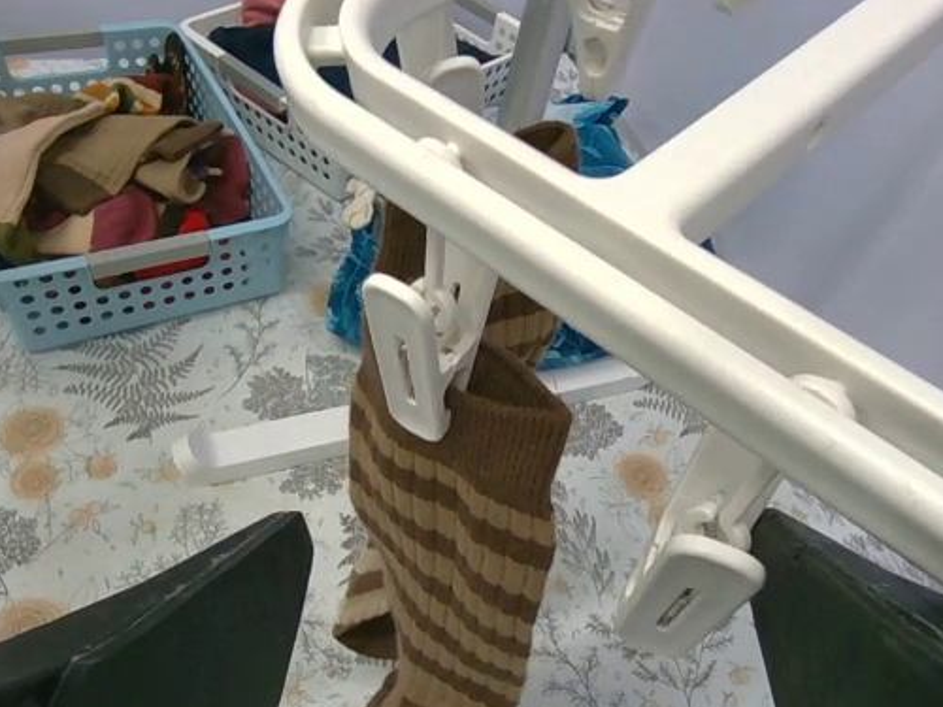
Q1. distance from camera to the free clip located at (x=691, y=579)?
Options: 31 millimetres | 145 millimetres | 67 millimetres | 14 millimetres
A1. 145 millimetres

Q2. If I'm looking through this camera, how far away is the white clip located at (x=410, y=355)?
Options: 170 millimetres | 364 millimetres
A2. 170 millimetres

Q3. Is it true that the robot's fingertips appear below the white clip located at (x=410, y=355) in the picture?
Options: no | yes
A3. yes

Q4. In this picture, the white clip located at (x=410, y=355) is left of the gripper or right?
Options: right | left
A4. left

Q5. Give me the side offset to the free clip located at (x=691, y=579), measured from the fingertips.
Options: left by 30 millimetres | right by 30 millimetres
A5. right by 30 millimetres

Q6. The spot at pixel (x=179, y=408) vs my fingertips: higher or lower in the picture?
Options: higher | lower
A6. higher

